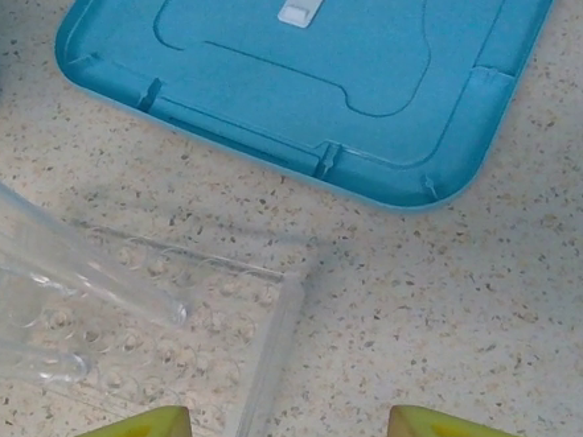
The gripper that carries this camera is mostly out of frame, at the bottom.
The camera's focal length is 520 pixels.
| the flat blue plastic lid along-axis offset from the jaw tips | 23.1 centimeters |
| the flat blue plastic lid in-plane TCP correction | 3.2 centimeters to the right / 4.7 centimeters up |
